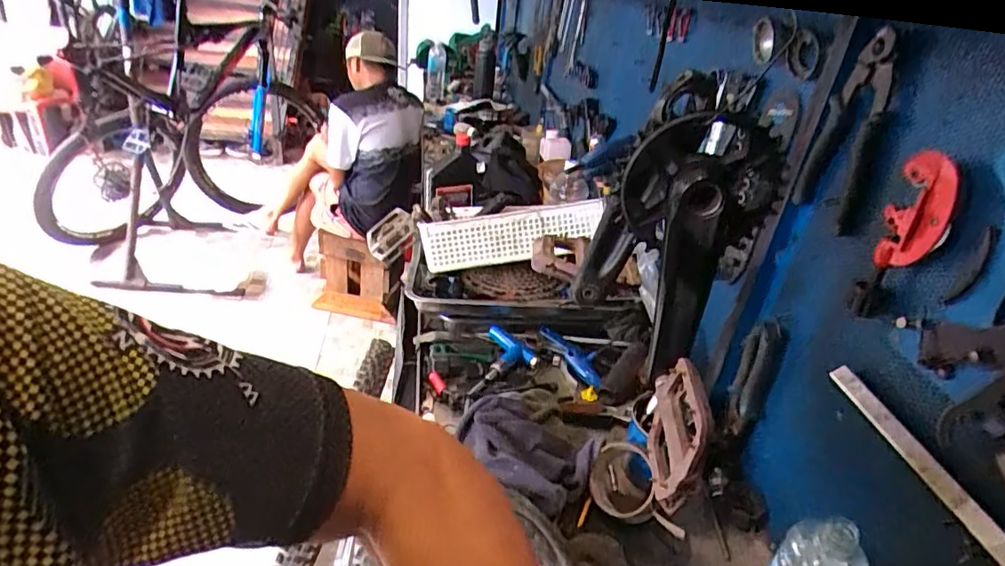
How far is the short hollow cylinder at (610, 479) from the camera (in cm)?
67.7
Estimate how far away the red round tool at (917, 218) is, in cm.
48.1
